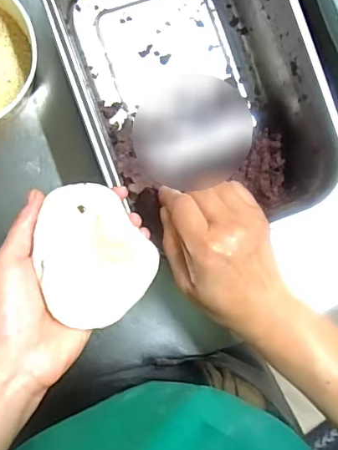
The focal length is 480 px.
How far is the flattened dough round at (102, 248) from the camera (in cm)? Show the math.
Opposite edges: (92, 182), (92, 330)
Physical size ≈ 10.5 cm
Size in pixels = 330 - 182 = 148 px
Depth = focal length × physical size / size in pixels = 480 × 10.5 / 148 = 34.1 cm
